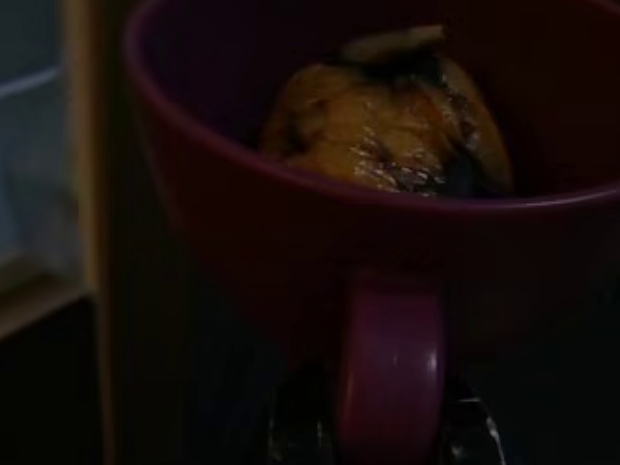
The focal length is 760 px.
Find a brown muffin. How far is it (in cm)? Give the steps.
Position in the image: (385, 118)
Edge pixels: (271, 110), (490, 110)
Span in pixels = 490 − 271 = 219 px
True span ≈ 4.4 cm
Depth = focal length × true span / span in pixels = 760 × 4.4 / 219 = 15.3 cm
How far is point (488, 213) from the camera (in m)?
0.088
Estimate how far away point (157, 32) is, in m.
0.136
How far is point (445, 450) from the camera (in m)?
0.082
